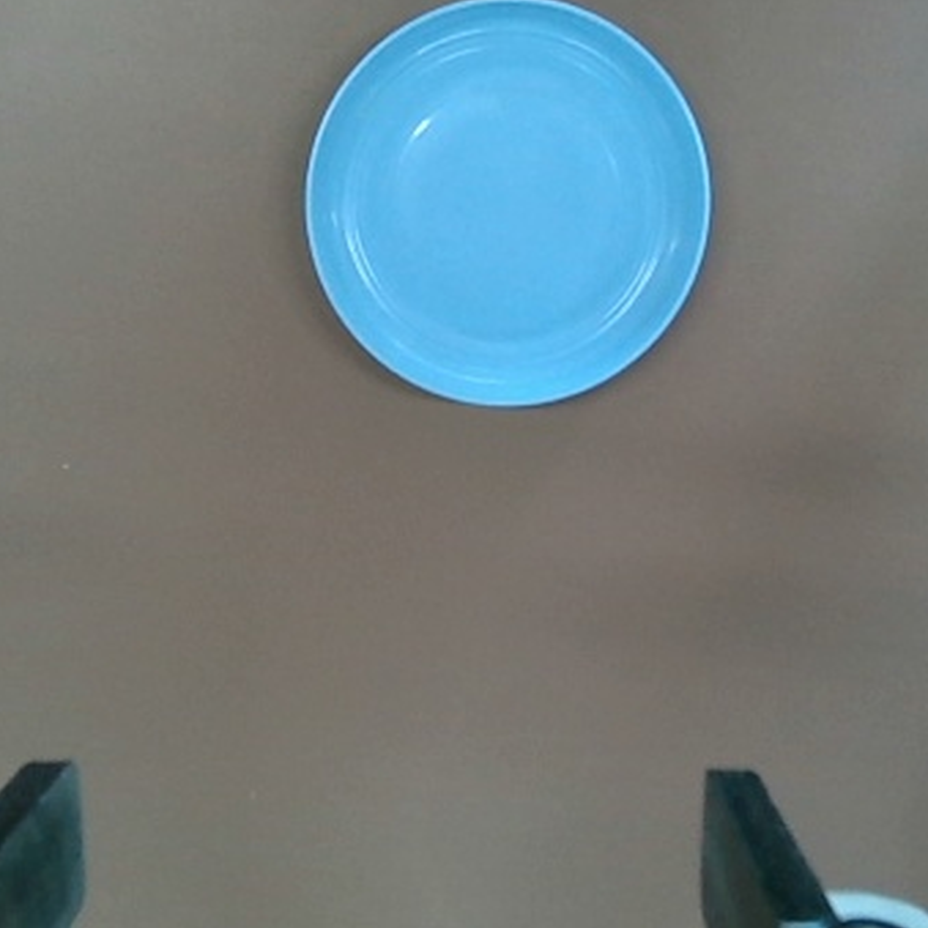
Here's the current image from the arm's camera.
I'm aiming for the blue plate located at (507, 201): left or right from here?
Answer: Right.
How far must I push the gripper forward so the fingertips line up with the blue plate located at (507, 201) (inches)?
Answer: Roughly 15.5 inches.
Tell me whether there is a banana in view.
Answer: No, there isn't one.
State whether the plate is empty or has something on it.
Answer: The plate is empty.
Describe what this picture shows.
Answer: A round, glossy blue plate sits on a plain brownish-grey surface, with two dark gripper fingers at the bottom corners and part of a white, rounded object at the lower right edge.
